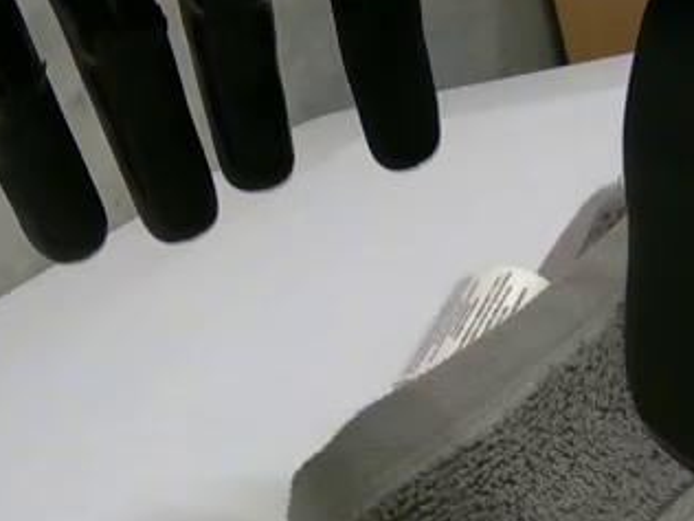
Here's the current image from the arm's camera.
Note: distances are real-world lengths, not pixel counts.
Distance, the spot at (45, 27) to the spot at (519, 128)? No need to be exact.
around 39 centimeters

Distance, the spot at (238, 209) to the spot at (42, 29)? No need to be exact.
around 22 centimeters

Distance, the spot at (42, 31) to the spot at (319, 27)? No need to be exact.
around 33 centimeters

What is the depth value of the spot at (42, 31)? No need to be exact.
around 69 centimeters

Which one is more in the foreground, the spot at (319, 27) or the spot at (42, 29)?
the spot at (42, 29)

